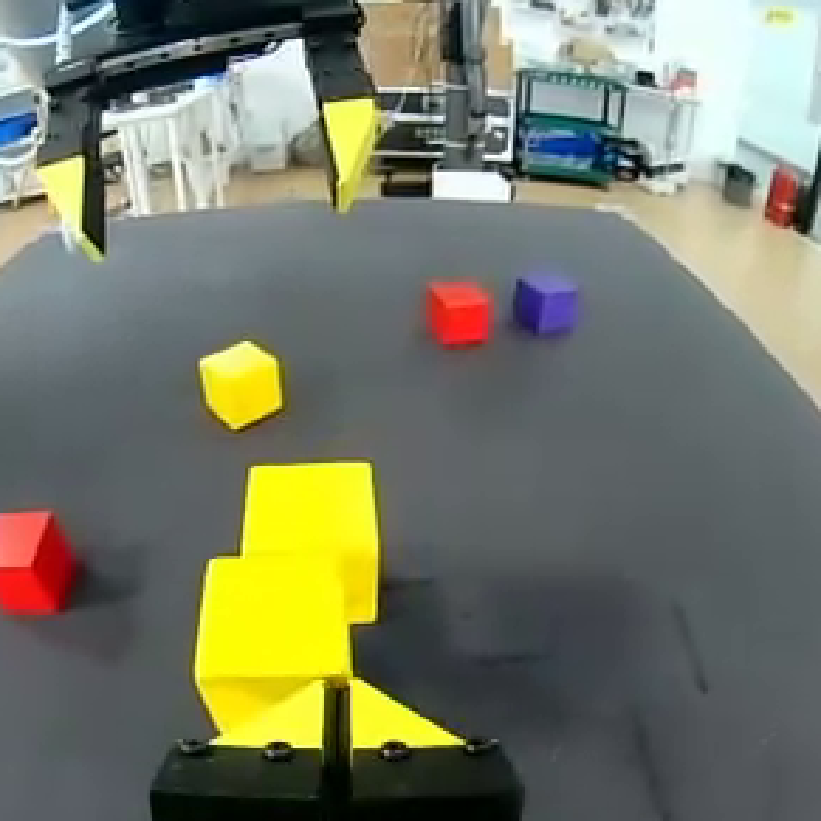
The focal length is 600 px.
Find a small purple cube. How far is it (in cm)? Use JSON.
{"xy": [545, 294], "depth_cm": 35.5}
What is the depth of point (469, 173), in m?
2.295
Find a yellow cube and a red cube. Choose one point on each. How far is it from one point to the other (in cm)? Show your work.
Yellow cube: at (306, 506), depth ≈ 13.8 cm
Red cube: at (23, 562), depth ≈ 19.9 cm
Offset in the image plane ≈ 11.7 cm
Depth offset = 19.9 - 13.8 = 6.1 cm
Total distance = √(offset in the image plane² + depth offset²) = √(11.7² + 6.1²) = 13.2 cm
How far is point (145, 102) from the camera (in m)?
1.912
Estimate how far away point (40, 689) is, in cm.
19.1
